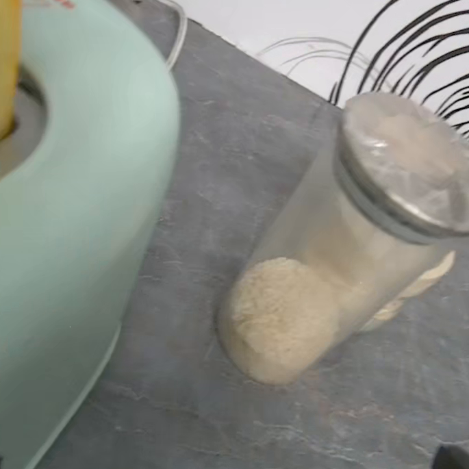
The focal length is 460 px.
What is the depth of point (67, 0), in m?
0.14
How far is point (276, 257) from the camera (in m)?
0.22
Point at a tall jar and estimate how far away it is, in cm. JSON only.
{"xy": [396, 189], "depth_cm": 16.1}
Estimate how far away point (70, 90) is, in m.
0.12
